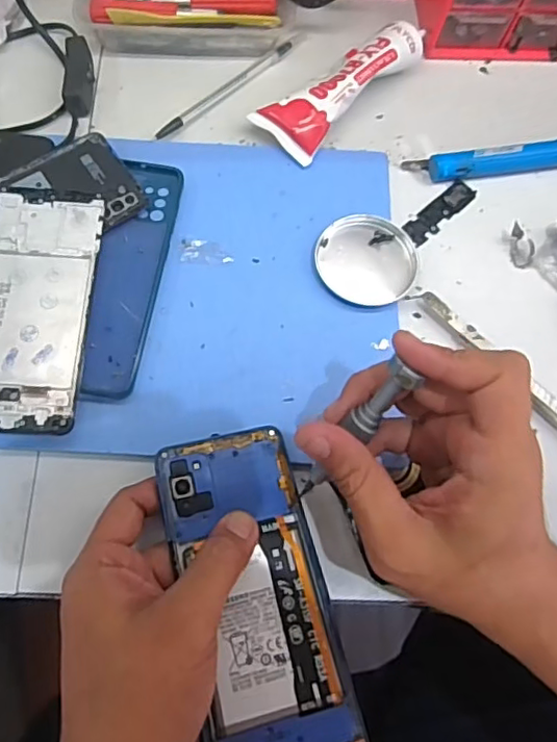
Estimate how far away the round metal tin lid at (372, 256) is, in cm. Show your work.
Edges: (313, 261), (418, 261)
True size across the view ≈ 6.8 cm
Apparent size = 418 − 313 = 105 px
Focal length ≈ 610 px
Depth = focal length × true size ÷ apparent size = 610 × 6.8 ÷ 105 = 39.5 cm
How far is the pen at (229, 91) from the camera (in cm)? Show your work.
Edges: (155, 140), (293, 42)
True size across the view ≈ 12.9 cm
Apparent size = √((293 − 155)² + (140 − 42)²) = 169 px
Depth = focal length × true size ÷ apparent size = 610 × 12.9 ÷ 169 = 46.6 cm
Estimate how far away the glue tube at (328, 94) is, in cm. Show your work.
Edges: (278, 144), (407, 21)
True size across the view ≈ 13.1 cm
Apparent size = √((407 − 278)² + (144 − 21)²) = 178 px
Depth = focal length × true size ÷ apparent size = 610 × 13.1 ÷ 178 = 44.9 cm
